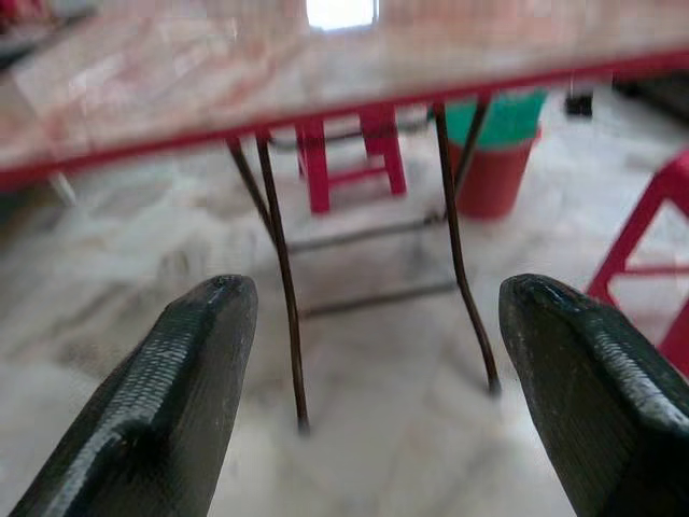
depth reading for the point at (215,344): 7 cm.
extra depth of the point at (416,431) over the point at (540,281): 86 cm.
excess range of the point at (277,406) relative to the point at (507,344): 91 cm.
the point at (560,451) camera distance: 8 cm.
